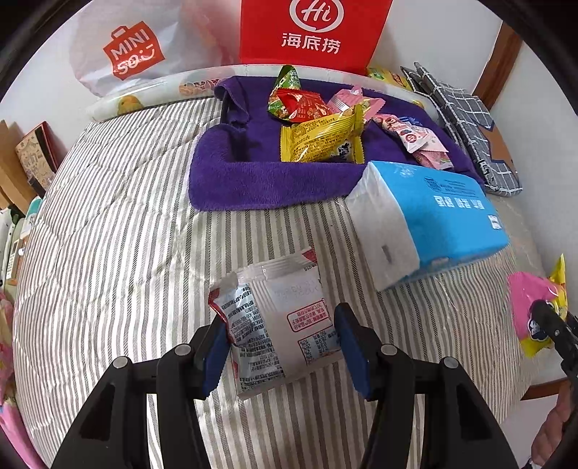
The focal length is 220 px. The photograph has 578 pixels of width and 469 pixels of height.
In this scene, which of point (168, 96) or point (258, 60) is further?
point (258, 60)

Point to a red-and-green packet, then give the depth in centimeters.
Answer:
(296, 105), 19.1 centimeters

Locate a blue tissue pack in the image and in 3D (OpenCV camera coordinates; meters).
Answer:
(430,217), at (0.095, -0.022, 0.122)

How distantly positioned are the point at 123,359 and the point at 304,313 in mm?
84

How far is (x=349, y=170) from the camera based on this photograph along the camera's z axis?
0.537 feet

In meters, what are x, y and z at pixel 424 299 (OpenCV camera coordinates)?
(0.118, 0.041, 0.159)

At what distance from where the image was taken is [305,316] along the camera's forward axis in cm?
10.3

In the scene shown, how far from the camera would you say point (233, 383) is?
11.9cm

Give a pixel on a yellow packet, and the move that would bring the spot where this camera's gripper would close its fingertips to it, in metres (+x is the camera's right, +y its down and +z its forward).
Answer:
(322, 139), offset (0.031, -0.128, 0.037)

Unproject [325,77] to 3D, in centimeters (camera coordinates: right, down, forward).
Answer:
(6.1, -26.2, 25.4)

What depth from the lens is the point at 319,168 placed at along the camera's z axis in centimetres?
15.8

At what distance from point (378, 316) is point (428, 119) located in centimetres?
34.7

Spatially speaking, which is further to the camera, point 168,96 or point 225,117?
point 168,96

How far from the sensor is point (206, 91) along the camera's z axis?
0.804ft

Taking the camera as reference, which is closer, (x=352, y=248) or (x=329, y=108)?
(x=352, y=248)

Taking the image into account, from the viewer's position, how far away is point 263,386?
0.309ft

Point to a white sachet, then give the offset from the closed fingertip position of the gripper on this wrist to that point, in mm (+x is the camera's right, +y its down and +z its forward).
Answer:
[278, 321], offset (-3, -2, -31)

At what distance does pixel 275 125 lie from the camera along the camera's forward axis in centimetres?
22.8

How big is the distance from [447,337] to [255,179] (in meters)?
0.208

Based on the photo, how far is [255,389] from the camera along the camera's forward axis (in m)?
0.094

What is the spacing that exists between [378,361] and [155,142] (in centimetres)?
29.2

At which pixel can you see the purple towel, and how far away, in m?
(253,177), 0.155 m

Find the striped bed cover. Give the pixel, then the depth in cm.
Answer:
[119,231], 15.6 cm
